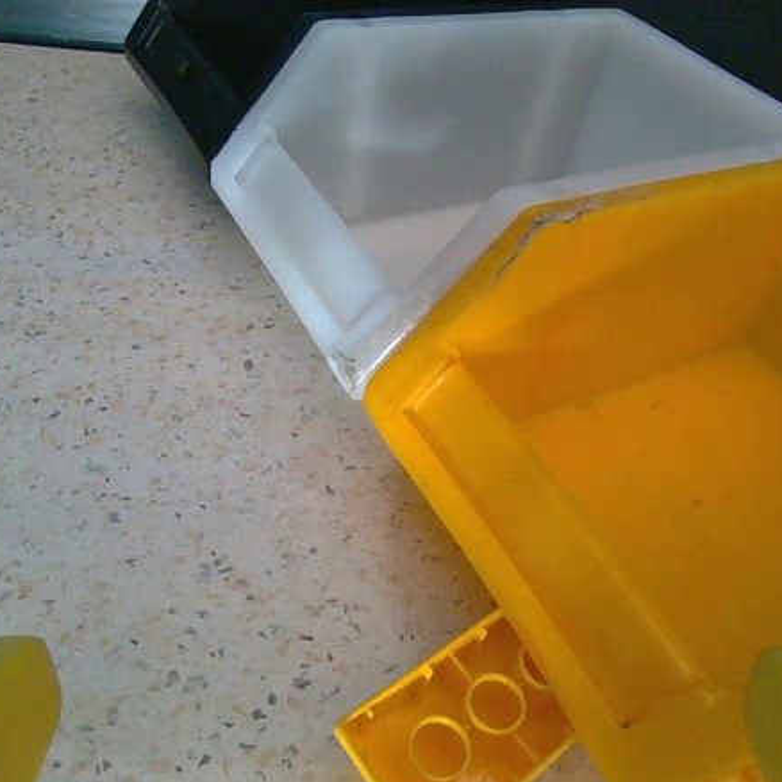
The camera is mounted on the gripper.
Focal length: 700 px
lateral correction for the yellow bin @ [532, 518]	right
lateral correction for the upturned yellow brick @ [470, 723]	right
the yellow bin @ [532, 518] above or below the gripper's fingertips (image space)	above
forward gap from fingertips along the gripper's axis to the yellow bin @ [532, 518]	6.5cm
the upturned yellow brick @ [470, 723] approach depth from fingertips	3.4cm
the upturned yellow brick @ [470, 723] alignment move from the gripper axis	1.5cm to the right, 4.8cm down
